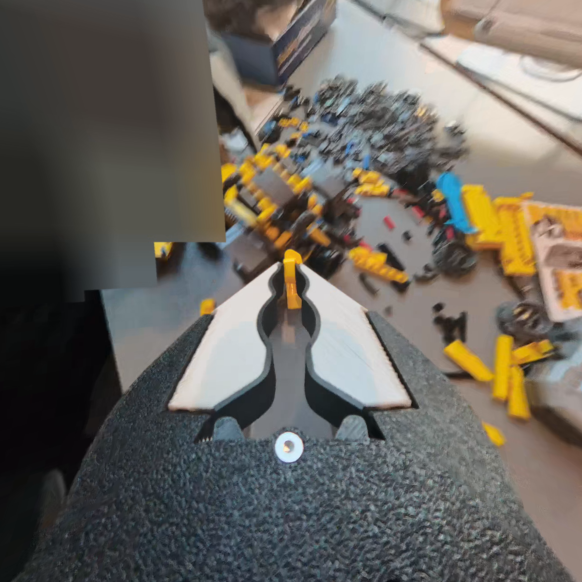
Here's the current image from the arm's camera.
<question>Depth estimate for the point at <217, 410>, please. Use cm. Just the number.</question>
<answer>6.2</answer>
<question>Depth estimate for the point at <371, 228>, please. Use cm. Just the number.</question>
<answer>27.8</answer>
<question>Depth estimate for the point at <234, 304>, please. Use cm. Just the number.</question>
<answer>10.1</answer>
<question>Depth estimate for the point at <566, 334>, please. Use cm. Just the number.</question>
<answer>20.5</answer>
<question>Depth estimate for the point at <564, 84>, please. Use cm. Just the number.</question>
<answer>35.1</answer>
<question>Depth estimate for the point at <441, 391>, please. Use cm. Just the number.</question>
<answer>6.8</answer>
